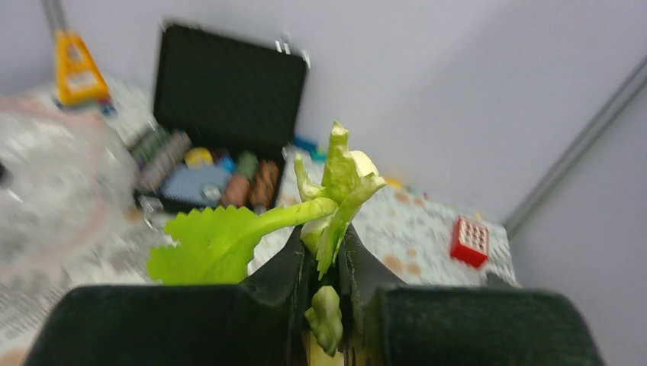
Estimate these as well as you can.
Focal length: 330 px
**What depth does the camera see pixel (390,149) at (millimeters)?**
roughly 764 millimeters

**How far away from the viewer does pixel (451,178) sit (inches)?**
roughly 30.0 inches

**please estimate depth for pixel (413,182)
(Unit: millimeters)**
roughly 797 millimeters

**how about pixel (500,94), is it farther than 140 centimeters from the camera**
no

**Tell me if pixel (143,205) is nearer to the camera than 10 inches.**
no

